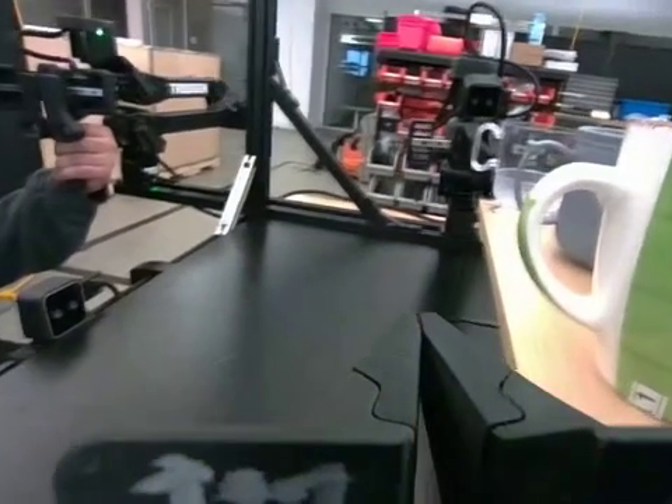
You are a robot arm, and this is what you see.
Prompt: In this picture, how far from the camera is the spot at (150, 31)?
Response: 433.0cm

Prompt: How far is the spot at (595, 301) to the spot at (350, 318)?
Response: 37.7cm

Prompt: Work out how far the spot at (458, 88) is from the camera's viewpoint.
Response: 60.8cm

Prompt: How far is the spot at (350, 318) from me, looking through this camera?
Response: 53.8cm

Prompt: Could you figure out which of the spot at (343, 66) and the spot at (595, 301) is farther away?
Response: the spot at (343, 66)

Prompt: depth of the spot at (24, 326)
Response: 45.1cm

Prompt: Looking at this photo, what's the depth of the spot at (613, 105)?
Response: 286.5cm

